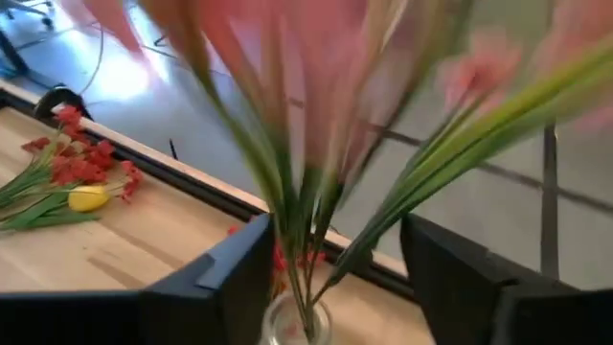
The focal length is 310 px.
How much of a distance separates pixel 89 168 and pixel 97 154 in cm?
4.1

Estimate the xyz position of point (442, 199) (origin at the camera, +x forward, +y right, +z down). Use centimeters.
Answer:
(161.4, 67.9, 14.2)

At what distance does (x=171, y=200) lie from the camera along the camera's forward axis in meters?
0.449

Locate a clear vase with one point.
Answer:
[298,327]

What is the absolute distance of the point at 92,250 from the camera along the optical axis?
0.391 meters

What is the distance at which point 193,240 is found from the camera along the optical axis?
0.408 m

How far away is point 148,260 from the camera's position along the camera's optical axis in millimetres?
387

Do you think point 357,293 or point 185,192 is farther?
point 185,192

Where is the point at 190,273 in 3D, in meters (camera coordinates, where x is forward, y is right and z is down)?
(0.064, -0.025, 0.021)

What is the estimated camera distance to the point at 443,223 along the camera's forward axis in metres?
1.509

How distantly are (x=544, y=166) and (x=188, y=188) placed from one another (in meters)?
2.064

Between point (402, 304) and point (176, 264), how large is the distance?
27.8 centimetres

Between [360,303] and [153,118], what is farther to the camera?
[153,118]

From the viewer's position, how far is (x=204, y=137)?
5.975ft

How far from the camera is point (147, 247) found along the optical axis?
398 millimetres

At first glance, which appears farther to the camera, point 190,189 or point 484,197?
point 484,197

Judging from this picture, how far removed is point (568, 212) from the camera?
1595 millimetres

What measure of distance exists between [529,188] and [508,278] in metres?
1.999
